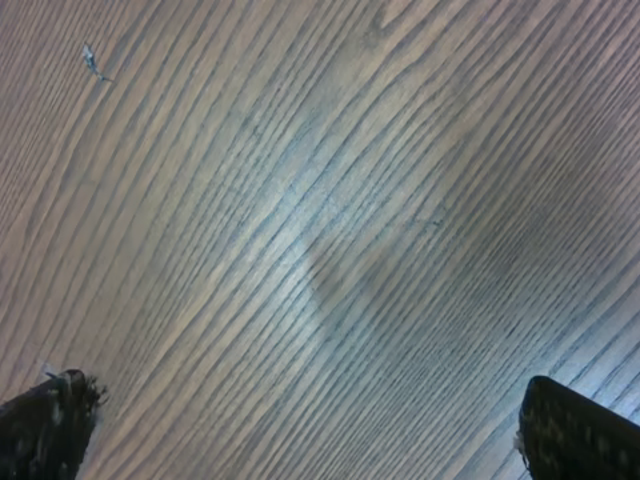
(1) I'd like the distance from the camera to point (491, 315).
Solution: Maybe 21.7 cm.
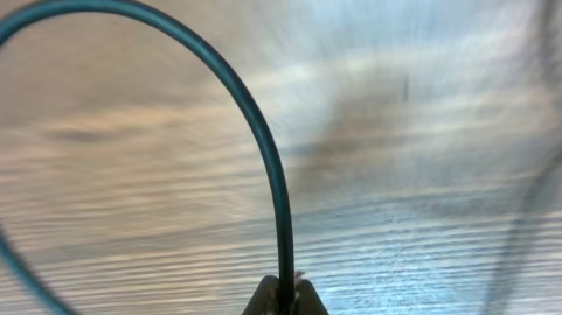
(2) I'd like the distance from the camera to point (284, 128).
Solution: Maybe 18.1 cm.
